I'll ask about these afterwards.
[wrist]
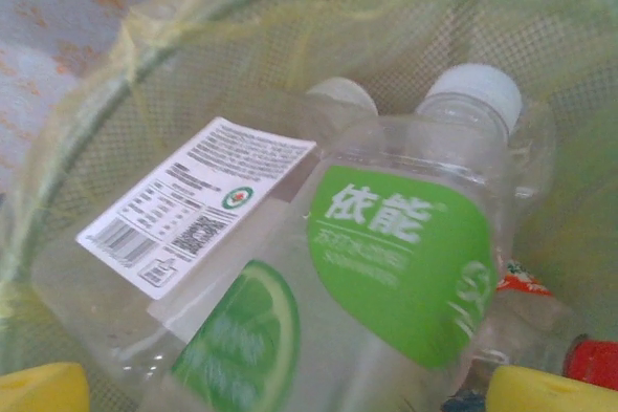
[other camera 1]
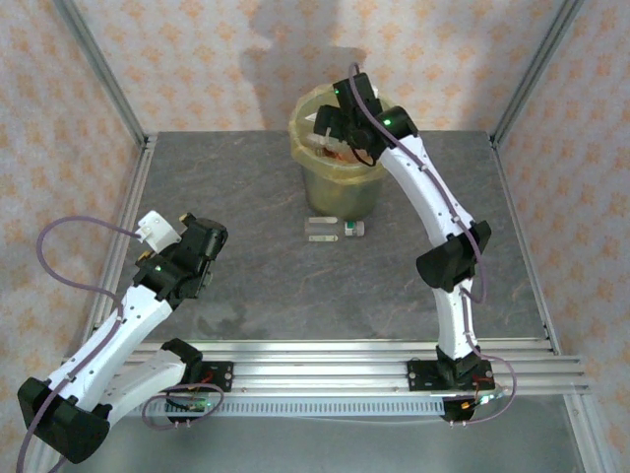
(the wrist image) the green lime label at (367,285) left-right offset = 0.018 m to the right
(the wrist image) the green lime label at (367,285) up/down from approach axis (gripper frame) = 0.019 m up
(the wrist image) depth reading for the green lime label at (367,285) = 0.096 m
